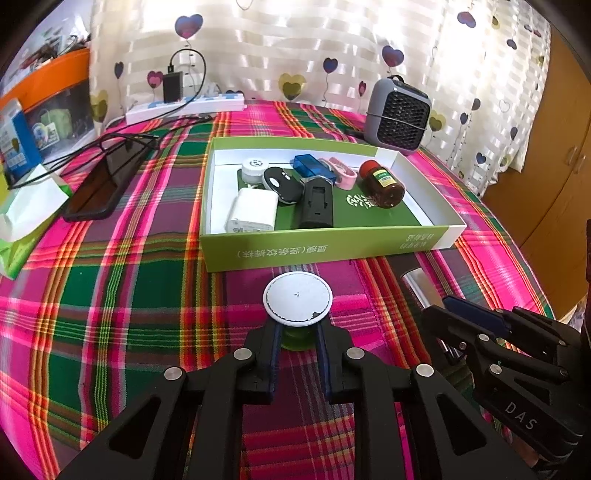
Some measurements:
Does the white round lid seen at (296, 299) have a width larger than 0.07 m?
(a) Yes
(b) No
(b) No
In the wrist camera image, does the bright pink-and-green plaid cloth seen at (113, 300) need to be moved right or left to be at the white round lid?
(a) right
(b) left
(a) right
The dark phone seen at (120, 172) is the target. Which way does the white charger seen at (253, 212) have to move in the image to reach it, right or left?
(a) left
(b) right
(a) left
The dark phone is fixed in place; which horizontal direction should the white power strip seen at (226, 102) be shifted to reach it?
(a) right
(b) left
(b) left
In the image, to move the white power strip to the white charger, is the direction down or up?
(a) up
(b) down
(b) down
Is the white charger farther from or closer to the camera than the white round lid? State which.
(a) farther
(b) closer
(a) farther
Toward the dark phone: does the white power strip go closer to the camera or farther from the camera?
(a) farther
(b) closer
(b) closer
